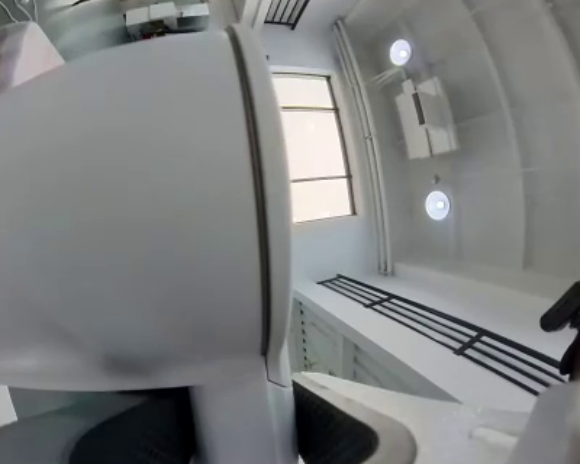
Input: Checking: how far is point 418,234 from my camera right now, in metres? A rough figure will do.
Output: 4.9
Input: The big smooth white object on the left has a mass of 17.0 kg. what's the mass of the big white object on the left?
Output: 17.0 kg
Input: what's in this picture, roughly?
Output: A tilted wide-angle view of a pale room, with a big smooth white object filling the left side, a window behind it, ceiling lights at the upper right and a black barred rail along a white ledge.
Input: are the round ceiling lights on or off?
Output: Both round ceiling lights are on.
Input: Find the difference in distance from the camera, point 447,226 versus the point near 241,399. [metres] A rough figure will do.
Output: 4.2
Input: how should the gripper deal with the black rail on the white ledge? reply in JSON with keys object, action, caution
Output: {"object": "black rail", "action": "steer around it rather than pulling on it", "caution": "it has long thin bars that a finger could snag on"}
